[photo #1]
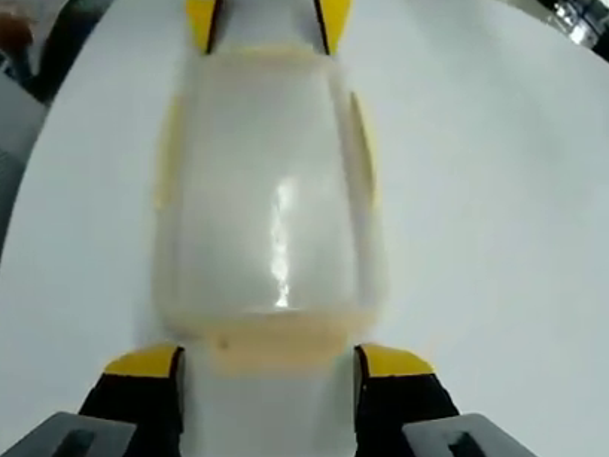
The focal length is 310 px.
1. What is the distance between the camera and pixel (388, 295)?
It's about 155 millimetres away.
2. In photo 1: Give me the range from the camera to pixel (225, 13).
I'd say 218 millimetres.
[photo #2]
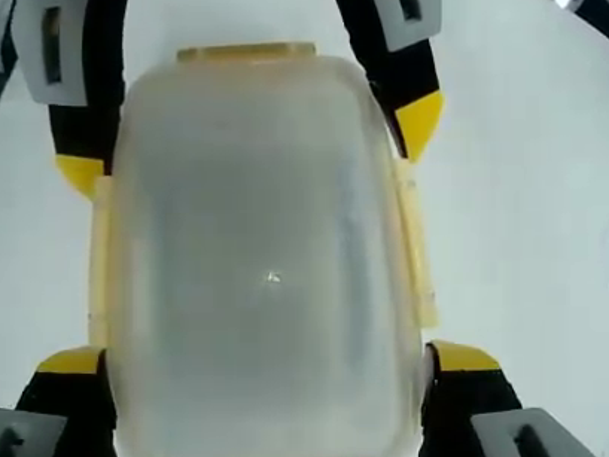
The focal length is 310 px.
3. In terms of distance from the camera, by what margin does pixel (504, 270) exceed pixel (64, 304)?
Pixel (504, 270) is farther by 43 millimetres.
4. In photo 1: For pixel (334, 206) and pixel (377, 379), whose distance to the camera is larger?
Pixel (334, 206) is further.
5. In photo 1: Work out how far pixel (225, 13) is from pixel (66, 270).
roughly 234 millimetres
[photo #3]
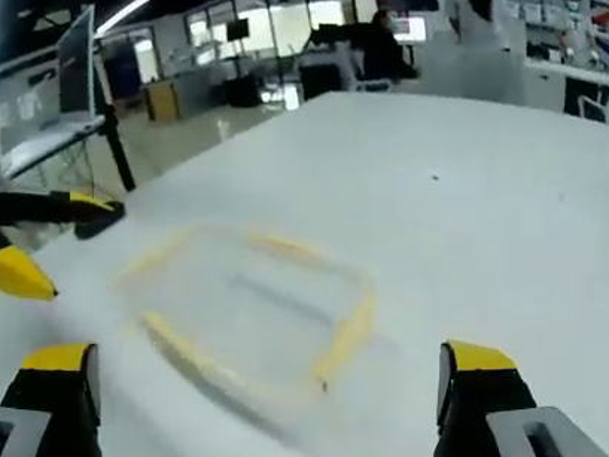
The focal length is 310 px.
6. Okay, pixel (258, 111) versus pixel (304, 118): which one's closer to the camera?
Pixel (304, 118).
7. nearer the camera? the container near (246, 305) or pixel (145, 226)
The container near (246, 305) is closest.
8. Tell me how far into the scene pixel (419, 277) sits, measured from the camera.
It's 293 millimetres away.
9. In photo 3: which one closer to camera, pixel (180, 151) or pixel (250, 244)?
Pixel (250, 244) is nearer the lens.
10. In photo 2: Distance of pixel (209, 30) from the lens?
209 millimetres, roughly.
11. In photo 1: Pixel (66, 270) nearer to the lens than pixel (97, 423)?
no
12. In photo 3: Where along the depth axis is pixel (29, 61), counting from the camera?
The camera is 3144 millimetres from pixel (29, 61).
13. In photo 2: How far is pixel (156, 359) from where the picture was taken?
Depth: 111 millimetres.
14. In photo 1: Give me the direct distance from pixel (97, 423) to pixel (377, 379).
They're about 78 millimetres apart.
